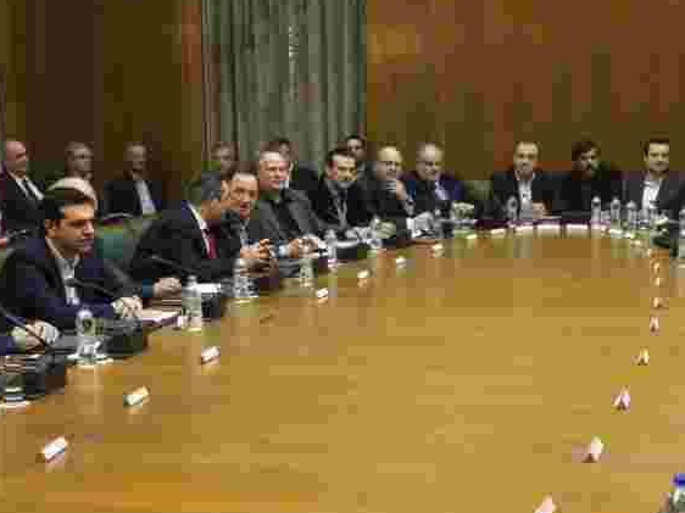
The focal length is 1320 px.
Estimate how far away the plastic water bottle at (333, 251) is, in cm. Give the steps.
Edges: (330, 229), (334, 273)
Actual size: about 22.2 cm
Size in pixels = sqrt((334 - 330)^2 + (273 - 229)^2) = 44 px
Distance = focal length * actual size / size in pixels = 1320 * 22.2 / 44 = 666.0 cm
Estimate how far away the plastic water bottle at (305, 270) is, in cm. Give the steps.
Edges: (306, 247), (306, 287)
Actual size: about 18.9 cm
Size in pixels = 287 - 247 = 40 px
Distance = focal length * actual size / size in pixels = 1320 * 18.9 / 40 = 623.7 cm
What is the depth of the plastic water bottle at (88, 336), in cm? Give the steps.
Edges: (88, 309), (87, 365)
Actual size: about 18.1 cm
Size in pixels = sqrt((88 - 87)^2 + (365 - 309)^2) = 56 px
Distance = focal length * actual size / size in pixels = 1320 * 18.1 / 56 = 426.6 cm
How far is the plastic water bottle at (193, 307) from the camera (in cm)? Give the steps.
Edges: (190, 278), (195, 331)
Actual size: about 20.3 cm
Size in pixels = sqrt((195 - 190)^2 + (331 - 278)^2) = 53 px
Distance = focal length * actual size / size in pixels = 1320 * 20.3 / 53 = 505.6 cm
